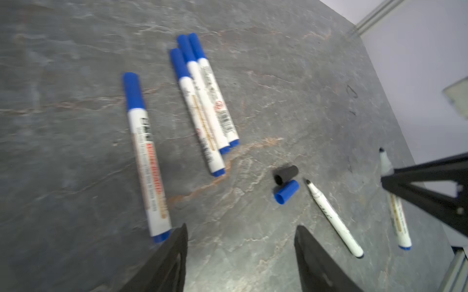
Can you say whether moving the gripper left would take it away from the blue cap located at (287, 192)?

yes

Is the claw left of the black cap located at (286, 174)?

yes

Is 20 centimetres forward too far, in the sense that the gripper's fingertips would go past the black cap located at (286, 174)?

yes

